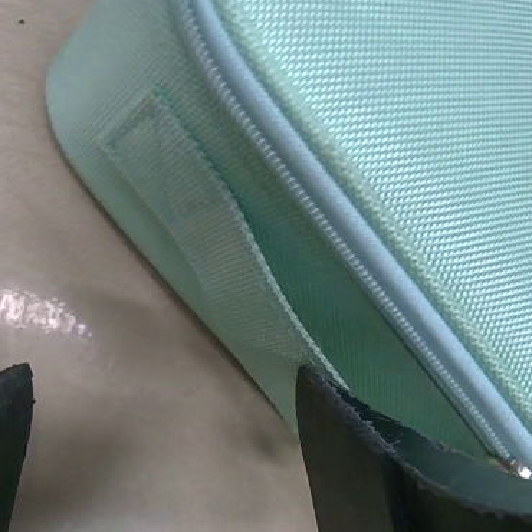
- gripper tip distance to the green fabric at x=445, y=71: 10.2 centimeters
